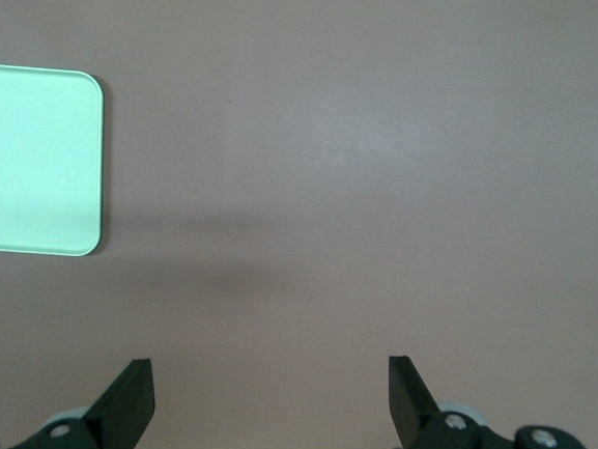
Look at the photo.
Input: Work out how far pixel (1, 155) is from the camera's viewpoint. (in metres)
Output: 0.574 metres from the camera.
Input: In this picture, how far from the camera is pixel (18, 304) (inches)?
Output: Looks like 23.8 inches.
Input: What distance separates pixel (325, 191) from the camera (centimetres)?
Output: About 59.0 centimetres.
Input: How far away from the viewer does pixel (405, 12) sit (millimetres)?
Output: It's roughly 559 millimetres from the lens.
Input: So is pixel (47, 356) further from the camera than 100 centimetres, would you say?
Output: No.
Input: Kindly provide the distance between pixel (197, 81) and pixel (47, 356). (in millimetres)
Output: Just about 478 millimetres.
